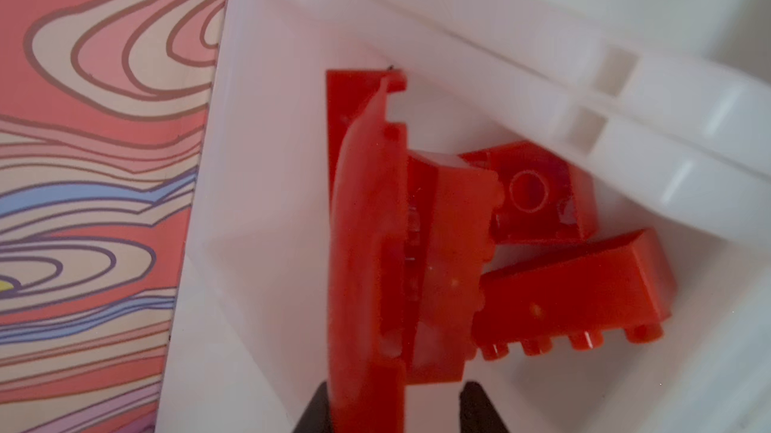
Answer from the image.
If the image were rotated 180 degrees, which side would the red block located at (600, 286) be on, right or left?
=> left
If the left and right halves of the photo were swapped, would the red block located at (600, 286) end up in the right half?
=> no
